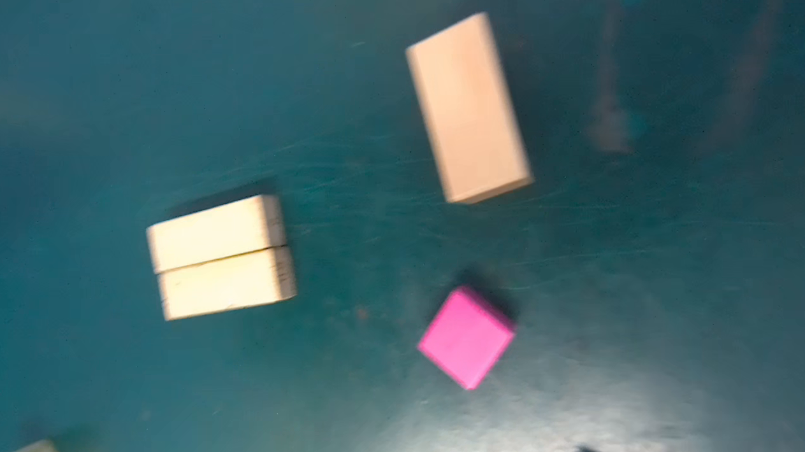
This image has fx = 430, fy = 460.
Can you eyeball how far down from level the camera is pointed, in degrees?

69

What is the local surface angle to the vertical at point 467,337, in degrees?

88

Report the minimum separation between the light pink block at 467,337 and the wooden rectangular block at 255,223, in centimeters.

8.7

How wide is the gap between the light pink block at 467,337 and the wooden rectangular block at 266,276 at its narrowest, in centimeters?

7.4

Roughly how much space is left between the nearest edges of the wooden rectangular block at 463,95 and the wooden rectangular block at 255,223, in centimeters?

9.3

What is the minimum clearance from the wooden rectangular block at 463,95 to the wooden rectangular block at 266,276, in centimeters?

9.5

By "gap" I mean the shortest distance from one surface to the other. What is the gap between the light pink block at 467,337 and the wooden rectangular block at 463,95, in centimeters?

3.5

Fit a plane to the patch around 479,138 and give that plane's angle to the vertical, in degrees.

89

